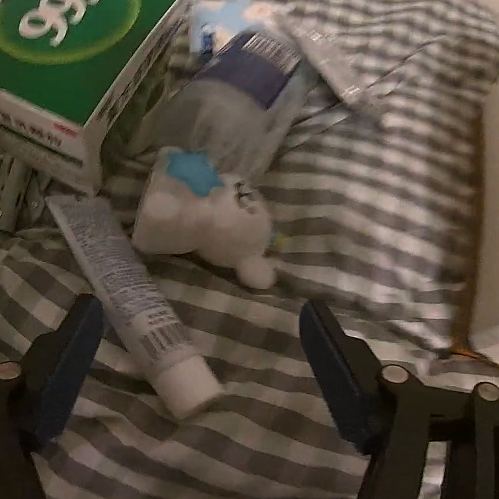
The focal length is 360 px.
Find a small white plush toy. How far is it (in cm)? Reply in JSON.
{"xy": [194, 208], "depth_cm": 13.3}
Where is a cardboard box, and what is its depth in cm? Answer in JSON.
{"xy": [50, 60], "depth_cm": 10.5}
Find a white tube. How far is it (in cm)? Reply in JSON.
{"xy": [156, 338], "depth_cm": 11.1}
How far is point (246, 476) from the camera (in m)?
0.087
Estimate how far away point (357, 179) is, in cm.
18.4
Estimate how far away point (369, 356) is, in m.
0.078
